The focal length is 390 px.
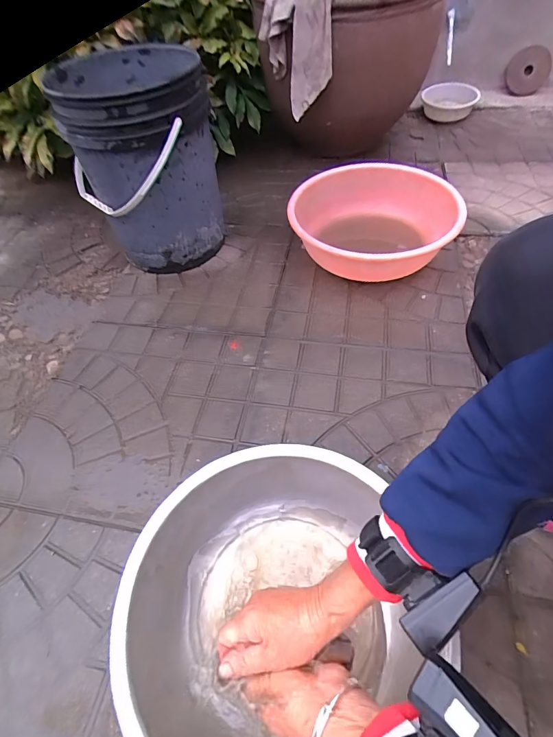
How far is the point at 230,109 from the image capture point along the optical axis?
3.796ft

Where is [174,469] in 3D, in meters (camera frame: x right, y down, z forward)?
(-0.164, 0.163, 0.620)

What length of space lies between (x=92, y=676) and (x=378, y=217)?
3.354 ft

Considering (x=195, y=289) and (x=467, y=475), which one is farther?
(x=195, y=289)

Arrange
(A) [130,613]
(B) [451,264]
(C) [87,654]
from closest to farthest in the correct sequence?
(A) [130,613], (C) [87,654], (B) [451,264]

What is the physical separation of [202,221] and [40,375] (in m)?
0.47

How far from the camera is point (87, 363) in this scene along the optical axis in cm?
77.5

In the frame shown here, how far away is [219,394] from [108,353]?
0.882ft

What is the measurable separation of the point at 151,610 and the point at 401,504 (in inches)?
13.14

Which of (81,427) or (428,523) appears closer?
(428,523)

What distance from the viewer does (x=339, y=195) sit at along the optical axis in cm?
91.5

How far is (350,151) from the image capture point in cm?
127.0

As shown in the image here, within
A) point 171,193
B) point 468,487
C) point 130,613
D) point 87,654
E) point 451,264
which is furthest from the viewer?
point 451,264

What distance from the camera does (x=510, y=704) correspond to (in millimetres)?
420

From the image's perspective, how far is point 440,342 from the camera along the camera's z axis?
736 millimetres

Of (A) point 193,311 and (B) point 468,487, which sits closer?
(B) point 468,487

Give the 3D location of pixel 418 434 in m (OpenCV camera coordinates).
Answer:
(0.228, 0.105, 0.621)

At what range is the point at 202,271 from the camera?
36.13 inches

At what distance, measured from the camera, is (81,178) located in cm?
82.6

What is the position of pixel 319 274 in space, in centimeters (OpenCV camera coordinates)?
(9.8, -21.5, 88.1)

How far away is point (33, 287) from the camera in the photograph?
37.34 inches

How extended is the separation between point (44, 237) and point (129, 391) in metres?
0.66

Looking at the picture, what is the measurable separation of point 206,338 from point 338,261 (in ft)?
1.01
